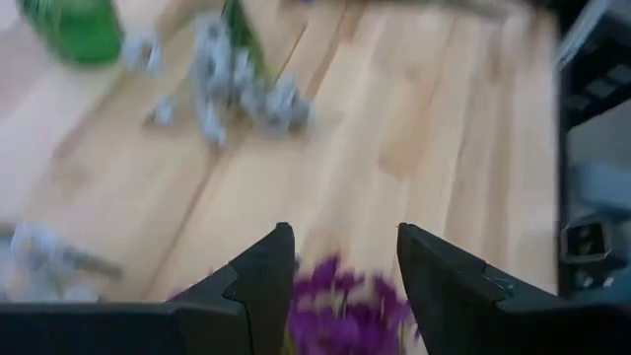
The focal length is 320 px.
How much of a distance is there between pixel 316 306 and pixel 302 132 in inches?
6.57

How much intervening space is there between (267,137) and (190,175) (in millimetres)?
81

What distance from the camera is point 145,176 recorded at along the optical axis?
270 millimetres

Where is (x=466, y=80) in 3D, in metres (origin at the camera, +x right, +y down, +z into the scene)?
(0.200, -0.135, 0.427)

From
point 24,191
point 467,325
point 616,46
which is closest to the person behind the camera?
point 467,325

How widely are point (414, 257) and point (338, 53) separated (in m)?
0.339

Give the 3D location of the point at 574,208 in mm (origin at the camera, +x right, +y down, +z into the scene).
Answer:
(319, 35, 393)

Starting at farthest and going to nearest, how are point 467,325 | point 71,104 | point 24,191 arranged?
1. point 71,104
2. point 24,191
3. point 467,325

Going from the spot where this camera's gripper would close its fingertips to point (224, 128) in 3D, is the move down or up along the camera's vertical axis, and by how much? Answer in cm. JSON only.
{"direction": "up", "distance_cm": 6.8}

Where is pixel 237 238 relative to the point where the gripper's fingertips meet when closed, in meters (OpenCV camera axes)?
(-0.079, 0.030, 0.163)

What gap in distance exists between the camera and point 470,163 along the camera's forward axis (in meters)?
0.375

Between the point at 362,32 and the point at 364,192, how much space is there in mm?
220

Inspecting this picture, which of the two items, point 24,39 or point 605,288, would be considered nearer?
point 24,39

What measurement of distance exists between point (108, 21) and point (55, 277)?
216mm

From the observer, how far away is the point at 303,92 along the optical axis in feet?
1.138

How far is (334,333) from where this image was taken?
0.255 metres

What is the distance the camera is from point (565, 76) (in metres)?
0.496

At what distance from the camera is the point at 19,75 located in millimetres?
273

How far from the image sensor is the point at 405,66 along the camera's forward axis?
0.405 metres

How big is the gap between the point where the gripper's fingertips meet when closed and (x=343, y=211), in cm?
19.9

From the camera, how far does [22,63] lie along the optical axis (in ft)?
0.908

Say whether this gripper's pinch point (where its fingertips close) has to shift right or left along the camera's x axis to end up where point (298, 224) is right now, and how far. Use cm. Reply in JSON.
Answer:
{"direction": "left", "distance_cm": 2.8}

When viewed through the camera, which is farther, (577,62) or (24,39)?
(577,62)

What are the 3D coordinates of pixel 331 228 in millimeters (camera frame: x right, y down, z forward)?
(13, 45, 299)

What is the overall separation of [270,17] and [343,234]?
26.6cm

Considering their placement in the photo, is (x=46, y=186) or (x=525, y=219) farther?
(x=525, y=219)

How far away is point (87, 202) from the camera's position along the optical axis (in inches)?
9.88
